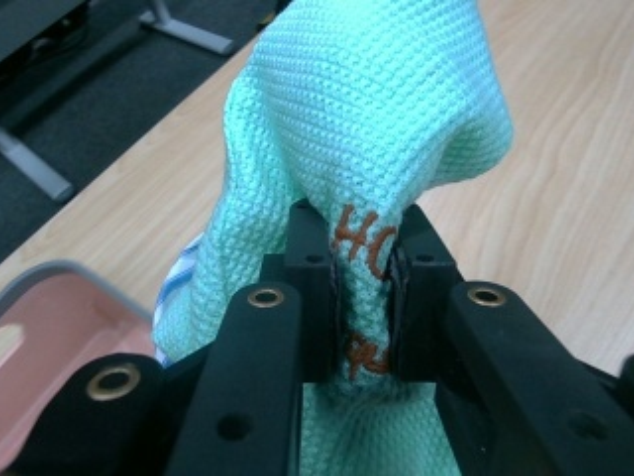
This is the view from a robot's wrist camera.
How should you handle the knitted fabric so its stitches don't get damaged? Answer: Grip gently and avoid snagging it.
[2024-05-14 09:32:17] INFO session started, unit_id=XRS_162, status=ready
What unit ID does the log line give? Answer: XRS_162
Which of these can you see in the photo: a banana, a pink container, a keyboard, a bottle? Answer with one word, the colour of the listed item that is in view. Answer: Pink
For this image, determine the depth of the cloth near (361, 242). Roughly is fine. Spell it out. Answer: nine centimetres
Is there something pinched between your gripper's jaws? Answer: Yes, there is.
